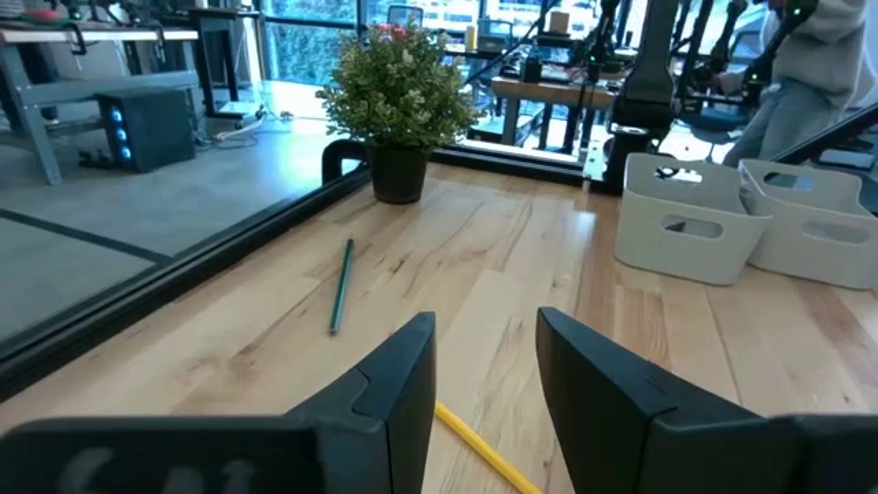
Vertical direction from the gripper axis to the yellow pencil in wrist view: Down
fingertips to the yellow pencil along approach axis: 13 cm
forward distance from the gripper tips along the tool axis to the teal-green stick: 36 cm
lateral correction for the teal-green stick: Left
